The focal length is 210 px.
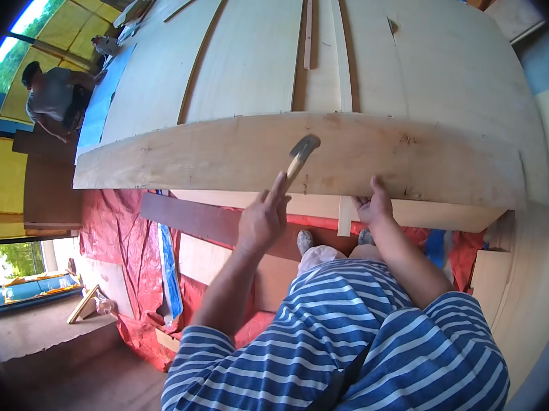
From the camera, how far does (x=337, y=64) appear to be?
21.99 inches

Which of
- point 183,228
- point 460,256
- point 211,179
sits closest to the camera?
point 211,179

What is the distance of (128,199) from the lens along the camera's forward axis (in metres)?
1.79

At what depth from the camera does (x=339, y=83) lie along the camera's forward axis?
555 millimetres

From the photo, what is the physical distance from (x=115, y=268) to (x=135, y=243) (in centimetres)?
61.6

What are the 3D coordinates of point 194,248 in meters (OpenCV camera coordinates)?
(-0.645, 0.342, 1.587)

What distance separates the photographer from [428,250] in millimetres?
1135

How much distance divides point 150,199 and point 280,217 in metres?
1.75

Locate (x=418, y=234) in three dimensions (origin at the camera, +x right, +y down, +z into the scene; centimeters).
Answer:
(93.5, 19.0, 113.0)

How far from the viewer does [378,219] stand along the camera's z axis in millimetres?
424

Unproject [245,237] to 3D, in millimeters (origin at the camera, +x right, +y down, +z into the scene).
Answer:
(-56, 61, 398)

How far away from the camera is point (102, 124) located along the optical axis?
865 millimetres

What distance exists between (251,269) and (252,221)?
0.09 metres

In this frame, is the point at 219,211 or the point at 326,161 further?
the point at 219,211

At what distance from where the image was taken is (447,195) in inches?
16.68

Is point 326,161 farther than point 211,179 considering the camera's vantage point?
No

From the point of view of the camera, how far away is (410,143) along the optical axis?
474 millimetres

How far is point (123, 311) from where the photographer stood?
1975mm

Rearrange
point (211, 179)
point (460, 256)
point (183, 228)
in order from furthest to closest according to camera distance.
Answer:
point (183, 228), point (460, 256), point (211, 179)

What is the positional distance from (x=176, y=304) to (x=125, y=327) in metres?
1.35

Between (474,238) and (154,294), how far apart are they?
2.88 m

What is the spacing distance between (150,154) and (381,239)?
0.82 metres
